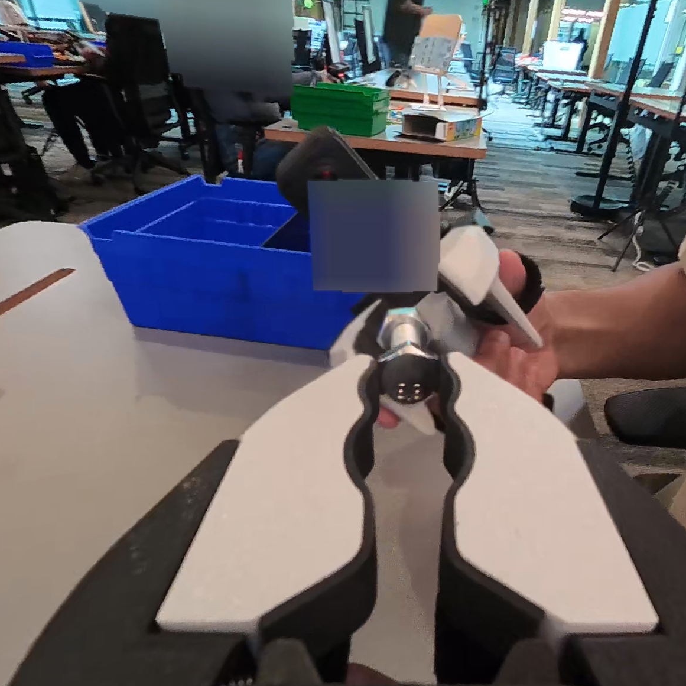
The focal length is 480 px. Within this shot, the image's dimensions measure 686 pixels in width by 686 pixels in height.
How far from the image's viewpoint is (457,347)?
0.775ft

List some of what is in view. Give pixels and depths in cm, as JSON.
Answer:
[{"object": "bolt", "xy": [409, 383], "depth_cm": 12.9}]

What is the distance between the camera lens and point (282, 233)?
0.54 meters

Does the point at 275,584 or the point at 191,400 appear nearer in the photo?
the point at 275,584

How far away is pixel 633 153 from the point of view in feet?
13.05

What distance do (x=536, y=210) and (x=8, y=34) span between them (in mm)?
3615

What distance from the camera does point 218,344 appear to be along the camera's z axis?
494 millimetres

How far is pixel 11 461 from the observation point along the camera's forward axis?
36.0 centimetres

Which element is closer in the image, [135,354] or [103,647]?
[103,647]

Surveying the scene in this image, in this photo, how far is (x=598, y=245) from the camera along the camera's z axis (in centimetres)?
296.2

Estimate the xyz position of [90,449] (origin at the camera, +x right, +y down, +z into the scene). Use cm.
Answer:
(-17.6, 8.1, 36.8)

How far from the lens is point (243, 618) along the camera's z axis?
2.44 inches

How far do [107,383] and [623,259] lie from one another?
307.0 cm

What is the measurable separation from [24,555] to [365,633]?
202 mm

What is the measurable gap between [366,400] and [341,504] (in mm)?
32

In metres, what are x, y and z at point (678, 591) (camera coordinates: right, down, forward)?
(0.047, 0.035, 0.056)

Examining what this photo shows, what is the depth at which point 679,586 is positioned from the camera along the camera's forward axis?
0.187 feet
